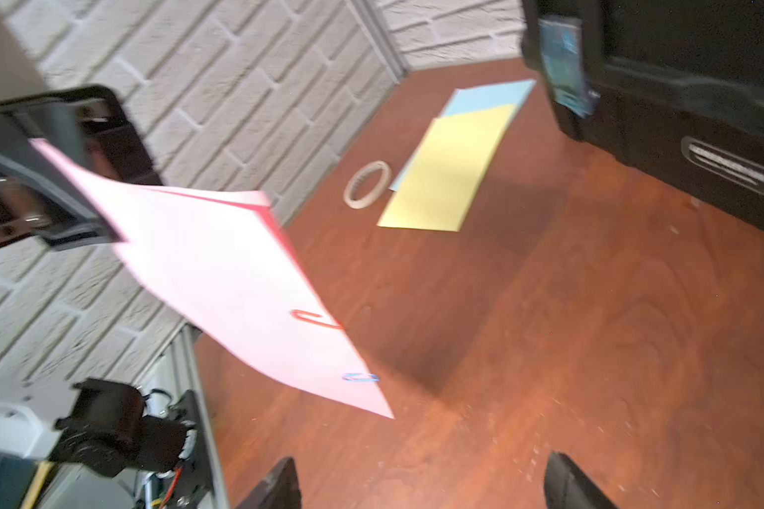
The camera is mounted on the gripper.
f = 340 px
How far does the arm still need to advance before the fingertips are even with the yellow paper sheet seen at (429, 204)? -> Something like 37.1 centimeters.
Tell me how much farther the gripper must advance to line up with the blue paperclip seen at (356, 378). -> Roughly 11.6 centimeters ahead of the tips.
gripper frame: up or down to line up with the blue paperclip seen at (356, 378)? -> Move the gripper down.
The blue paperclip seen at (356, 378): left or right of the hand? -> I'd say left.
